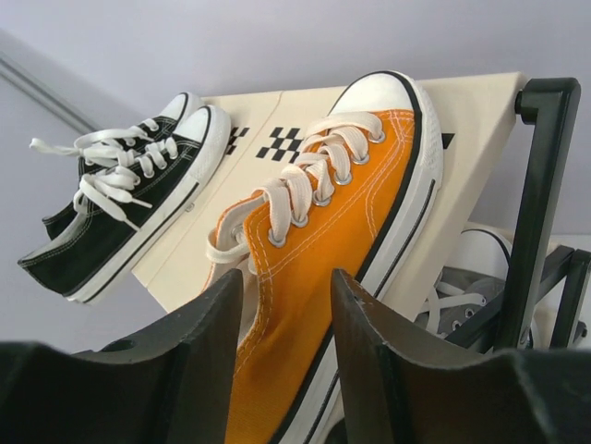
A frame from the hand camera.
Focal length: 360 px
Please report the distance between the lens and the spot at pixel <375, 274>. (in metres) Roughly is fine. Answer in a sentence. The spot at pixel <375, 274> sits 0.17 m from the camera.
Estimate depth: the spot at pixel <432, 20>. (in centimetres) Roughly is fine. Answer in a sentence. In this image, the depth of the spot at pixel <432, 20> is roughly 36 cm.
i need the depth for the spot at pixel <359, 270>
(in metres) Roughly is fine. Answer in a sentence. From where the picture was taken, the spot at pixel <359, 270> is about 0.17 m away.
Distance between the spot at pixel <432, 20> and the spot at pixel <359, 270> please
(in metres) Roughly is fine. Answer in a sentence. Going straight from the spot at pixel <432, 20> to the spot at pixel <359, 270> covers 0.31 m.
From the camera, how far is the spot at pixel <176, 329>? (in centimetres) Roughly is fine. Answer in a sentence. The distance from the camera to the spot at pixel <176, 329> is 8 cm.
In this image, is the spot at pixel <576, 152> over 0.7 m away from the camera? No
